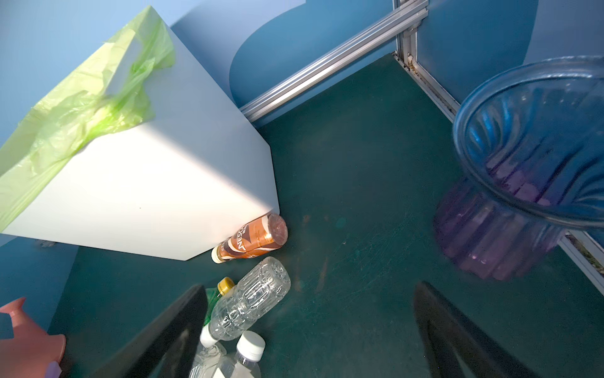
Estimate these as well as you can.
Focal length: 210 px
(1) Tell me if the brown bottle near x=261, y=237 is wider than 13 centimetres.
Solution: No
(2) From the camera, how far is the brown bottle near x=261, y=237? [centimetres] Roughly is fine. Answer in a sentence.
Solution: The range from the camera to the brown bottle near x=261, y=237 is 36 centimetres.
